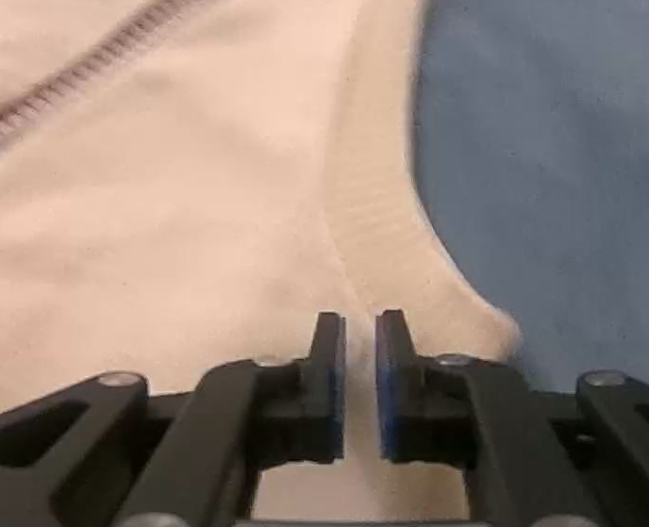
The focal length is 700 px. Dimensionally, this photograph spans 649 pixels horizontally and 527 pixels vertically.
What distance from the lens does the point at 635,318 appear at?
172 mm

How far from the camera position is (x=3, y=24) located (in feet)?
0.934

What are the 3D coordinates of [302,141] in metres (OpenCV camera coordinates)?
(-0.007, -0.037, 0.211)

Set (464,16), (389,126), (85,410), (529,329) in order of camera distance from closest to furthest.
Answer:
(85,410)
(529,329)
(389,126)
(464,16)

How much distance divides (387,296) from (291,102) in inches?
3.12

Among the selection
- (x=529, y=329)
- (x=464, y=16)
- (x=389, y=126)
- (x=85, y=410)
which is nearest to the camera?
(x=85, y=410)

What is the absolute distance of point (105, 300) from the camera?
19.2 centimetres

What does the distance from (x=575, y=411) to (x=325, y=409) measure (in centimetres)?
3.2

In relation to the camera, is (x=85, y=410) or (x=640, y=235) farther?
(x=640, y=235)

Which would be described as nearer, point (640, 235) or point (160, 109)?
point (640, 235)

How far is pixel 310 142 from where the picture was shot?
8.24 inches

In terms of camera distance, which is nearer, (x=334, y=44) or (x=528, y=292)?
(x=528, y=292)

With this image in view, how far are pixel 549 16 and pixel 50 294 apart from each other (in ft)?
0.661

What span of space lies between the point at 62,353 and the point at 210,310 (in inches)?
1.77

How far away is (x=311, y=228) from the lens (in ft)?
0.630

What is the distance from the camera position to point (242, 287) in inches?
7.32

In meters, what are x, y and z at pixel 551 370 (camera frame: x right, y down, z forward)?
(0.056, 0.028, 0.168)

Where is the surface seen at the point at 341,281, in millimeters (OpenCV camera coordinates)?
(4, 5, 182)

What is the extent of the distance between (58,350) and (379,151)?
11.0 centimetres

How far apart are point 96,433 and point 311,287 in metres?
0.112

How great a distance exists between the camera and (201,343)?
17.9 centimetres

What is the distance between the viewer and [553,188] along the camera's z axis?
197 millimetres

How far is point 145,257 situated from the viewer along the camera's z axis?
0.197 metres
